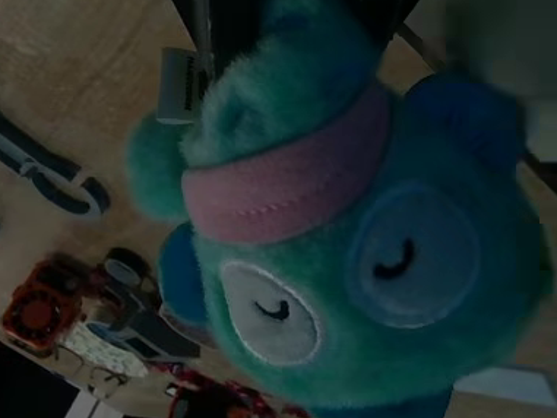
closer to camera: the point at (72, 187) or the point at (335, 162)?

point at (335, 162)

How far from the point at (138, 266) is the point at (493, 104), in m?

0.477

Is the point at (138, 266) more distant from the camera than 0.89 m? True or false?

false

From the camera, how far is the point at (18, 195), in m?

0.507

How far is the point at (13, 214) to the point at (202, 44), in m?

0.542

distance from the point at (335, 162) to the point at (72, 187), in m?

0.416

